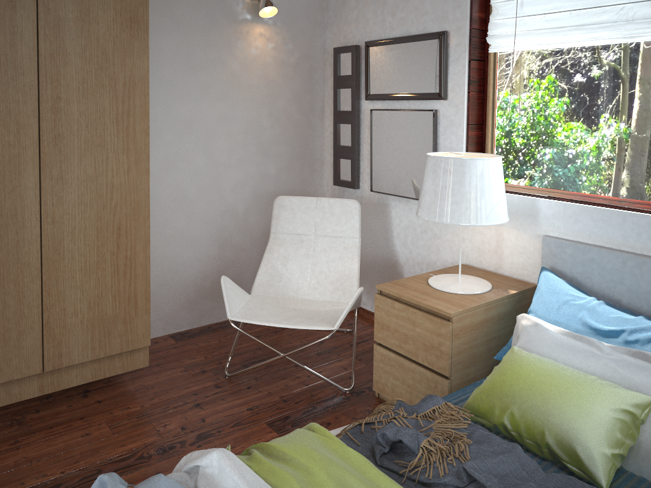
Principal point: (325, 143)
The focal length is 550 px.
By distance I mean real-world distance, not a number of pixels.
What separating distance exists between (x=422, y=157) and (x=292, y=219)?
0.80 m

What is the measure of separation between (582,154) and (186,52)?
6.96 ft

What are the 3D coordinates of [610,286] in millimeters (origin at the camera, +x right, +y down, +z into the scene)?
(1153, 578, 2244)

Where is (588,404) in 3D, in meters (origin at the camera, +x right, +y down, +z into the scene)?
(0.74, 0.74, 1.57)

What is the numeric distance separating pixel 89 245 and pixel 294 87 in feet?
5.61

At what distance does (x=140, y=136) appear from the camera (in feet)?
7.90

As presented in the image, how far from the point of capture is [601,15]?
237 centimetres

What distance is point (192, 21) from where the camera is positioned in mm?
3154

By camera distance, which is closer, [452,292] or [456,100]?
[452,292]

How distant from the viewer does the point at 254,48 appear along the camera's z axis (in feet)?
11.2

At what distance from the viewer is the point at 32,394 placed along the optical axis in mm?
2233

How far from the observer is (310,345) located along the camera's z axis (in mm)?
2464

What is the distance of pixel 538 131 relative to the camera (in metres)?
2.67

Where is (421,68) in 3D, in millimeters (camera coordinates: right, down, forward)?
(522, -407, 3028)

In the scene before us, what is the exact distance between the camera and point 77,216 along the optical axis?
89.2 inches

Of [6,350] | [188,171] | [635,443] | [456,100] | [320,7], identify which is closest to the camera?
[635,443]

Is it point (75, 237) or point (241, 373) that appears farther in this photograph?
point (241, 373)

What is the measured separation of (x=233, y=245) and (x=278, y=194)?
433 mm

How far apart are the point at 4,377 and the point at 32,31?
1.34 m

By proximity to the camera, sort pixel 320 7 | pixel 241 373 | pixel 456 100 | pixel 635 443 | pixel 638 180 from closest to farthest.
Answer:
pixel 635 443
pixel 638 180
pixel 241 373
pixel 456 100
pixel 320 7

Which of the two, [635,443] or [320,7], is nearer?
[635,443]

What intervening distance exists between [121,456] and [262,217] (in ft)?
5.42

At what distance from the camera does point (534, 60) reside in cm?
268
